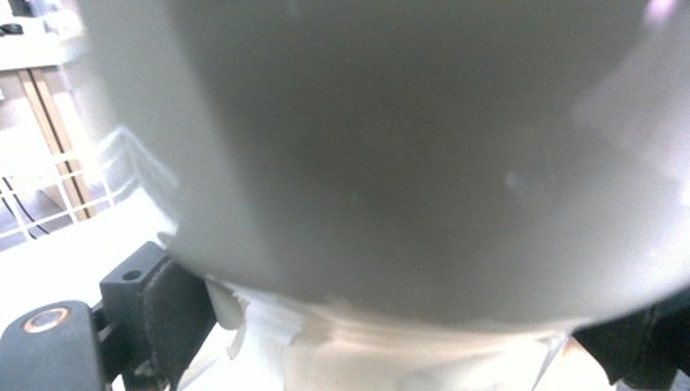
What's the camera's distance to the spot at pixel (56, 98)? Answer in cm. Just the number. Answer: 125.5
